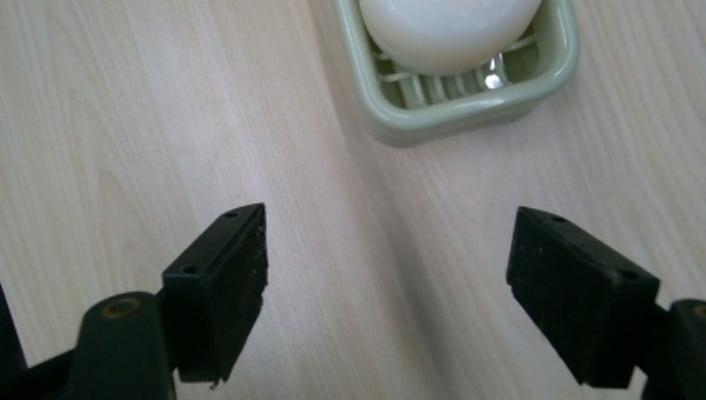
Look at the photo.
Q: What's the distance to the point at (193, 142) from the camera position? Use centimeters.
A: Around 18 centimeters.
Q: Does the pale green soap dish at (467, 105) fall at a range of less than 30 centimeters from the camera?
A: yes
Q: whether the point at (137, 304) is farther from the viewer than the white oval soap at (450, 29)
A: no
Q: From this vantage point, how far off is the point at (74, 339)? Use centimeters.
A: Estimated at 18 centimeters.
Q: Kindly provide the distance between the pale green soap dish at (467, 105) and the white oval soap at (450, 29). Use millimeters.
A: ~29 millimeters
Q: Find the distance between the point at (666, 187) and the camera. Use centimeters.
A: About 16 centimeters from the camera.
